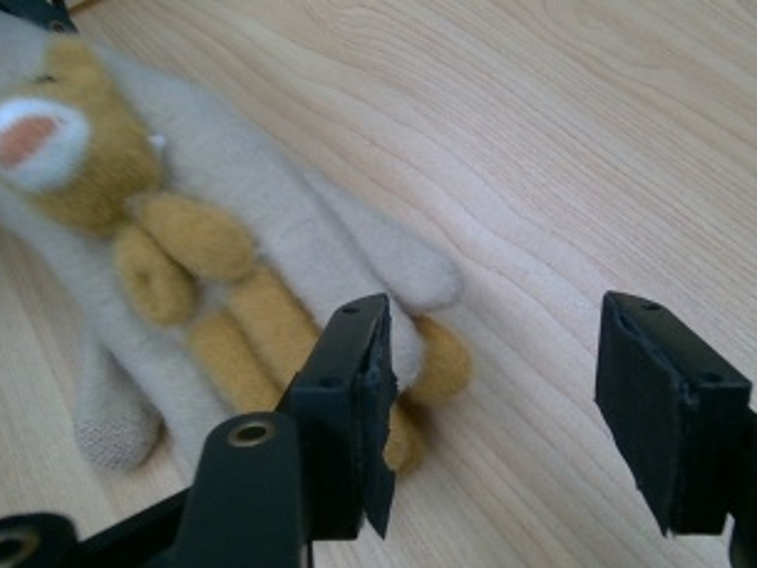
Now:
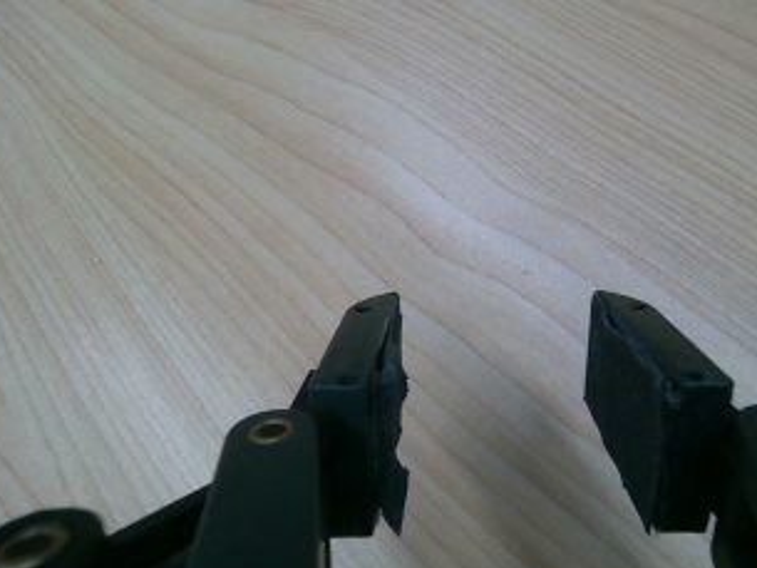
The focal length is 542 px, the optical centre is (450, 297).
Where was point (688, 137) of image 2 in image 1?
[654, 186]
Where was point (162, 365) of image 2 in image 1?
hidden
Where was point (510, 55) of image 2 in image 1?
[530, 117]
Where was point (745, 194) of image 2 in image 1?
[690, 230]
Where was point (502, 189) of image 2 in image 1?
[515, 214]
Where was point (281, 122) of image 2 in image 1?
[360, 154]
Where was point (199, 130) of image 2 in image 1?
[301, 155]
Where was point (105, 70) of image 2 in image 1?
[235, 107]
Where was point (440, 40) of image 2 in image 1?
[480, 102]
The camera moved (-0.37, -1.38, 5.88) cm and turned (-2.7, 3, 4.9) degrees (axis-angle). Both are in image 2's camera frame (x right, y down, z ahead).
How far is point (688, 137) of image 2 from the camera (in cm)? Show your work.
Match in image 1: (654, 186)
Lens distortion: small
Corrected for the turn = (654, 186) rotated by (2.7, -3, -4.9) degrees = (613, 146)
Parallax in x = 613 − 688 = -75 px
Pixels from centre = 613 − 450 = 163 px
Depth = (focal length × move right − pixels from centre × move ahead) / parallax = (542 × (-0.37) − 163 × 5.88) / (-75) = (-200.54 − 958.44) / (-75) = -1158.98 / (-75) = 15.5 cm
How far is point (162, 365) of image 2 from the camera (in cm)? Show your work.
Match in image 1: hidden, so can't triangulate
Depth ≈ 13.7 cm
